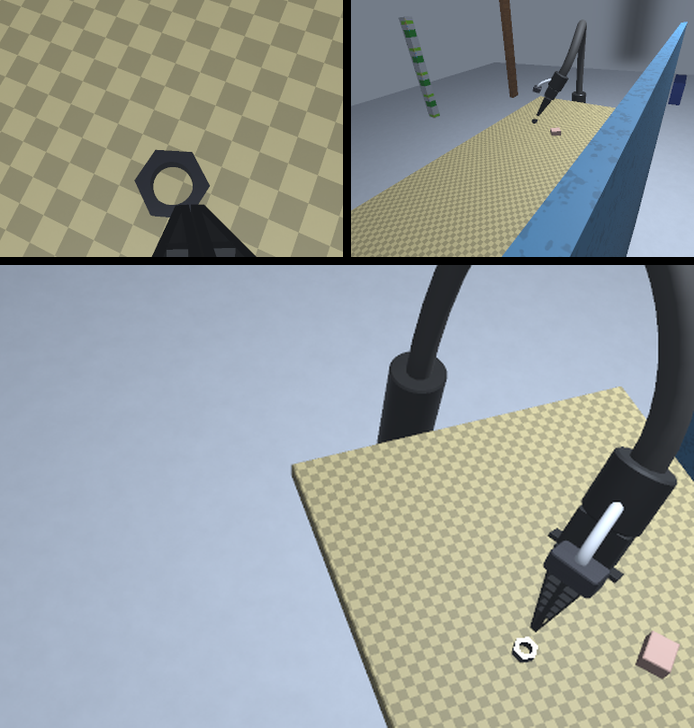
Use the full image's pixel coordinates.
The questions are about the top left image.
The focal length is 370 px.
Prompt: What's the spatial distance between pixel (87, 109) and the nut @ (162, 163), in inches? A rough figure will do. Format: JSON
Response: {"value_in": 2}

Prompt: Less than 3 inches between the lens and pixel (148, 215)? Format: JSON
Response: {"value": false}

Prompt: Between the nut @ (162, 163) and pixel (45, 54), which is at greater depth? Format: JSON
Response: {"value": "pixel (45, 54)"}

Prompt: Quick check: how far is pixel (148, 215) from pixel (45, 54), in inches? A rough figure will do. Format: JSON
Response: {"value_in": 4}

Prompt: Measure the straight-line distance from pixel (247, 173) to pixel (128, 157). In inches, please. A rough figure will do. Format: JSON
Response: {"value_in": 2}

